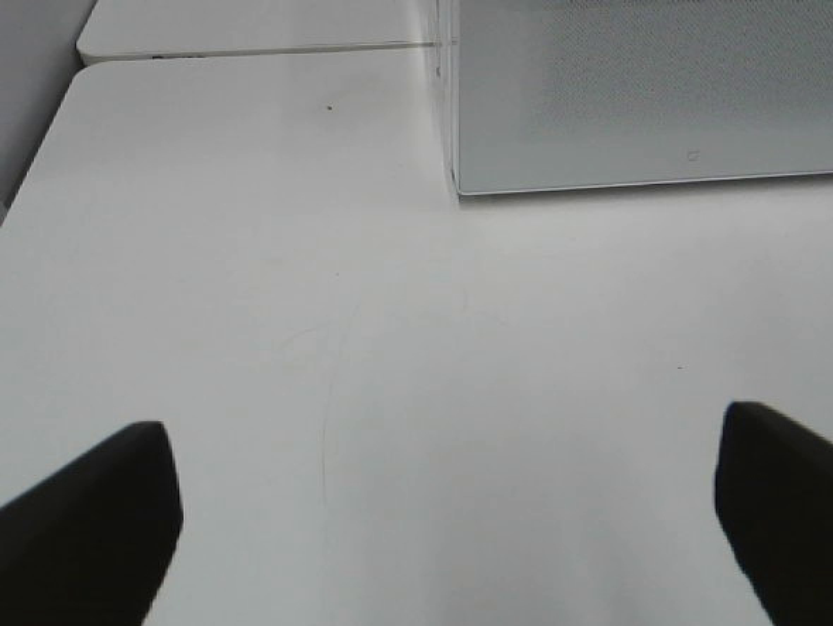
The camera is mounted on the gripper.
* **shift to point the jaws at the microwave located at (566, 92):** 8.6 centimetres to the right, then 4.1 centimetres up.
